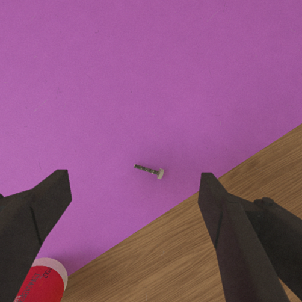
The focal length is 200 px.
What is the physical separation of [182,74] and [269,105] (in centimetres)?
12.3

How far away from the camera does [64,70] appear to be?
21.5 centimetres

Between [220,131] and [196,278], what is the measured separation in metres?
0.186

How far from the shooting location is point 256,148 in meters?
0.254

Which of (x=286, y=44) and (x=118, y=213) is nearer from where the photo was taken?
(x=118, y=213)

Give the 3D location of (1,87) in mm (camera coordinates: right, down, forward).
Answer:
(-153, -65, 204)

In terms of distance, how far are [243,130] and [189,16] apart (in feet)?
0.499

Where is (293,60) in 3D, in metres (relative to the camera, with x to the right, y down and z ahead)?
(0.188, -0.119, 0.263)

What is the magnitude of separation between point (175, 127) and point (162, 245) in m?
0.144

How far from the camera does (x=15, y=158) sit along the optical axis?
206 millimetres

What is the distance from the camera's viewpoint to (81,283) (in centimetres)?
21.7

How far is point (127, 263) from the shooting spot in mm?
226

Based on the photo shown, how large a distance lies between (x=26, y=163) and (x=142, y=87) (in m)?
0.151

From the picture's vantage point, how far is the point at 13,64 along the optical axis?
0.677 ft

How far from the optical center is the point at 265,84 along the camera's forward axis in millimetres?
256

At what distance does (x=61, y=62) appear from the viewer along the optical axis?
214mm

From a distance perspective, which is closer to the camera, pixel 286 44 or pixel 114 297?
pixel 114 297

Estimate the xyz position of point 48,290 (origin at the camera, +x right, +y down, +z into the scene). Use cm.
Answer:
(-9.1, 12.5, 17.1)

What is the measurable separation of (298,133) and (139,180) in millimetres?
224

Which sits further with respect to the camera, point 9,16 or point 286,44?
point 286,44

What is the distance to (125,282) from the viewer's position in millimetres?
226
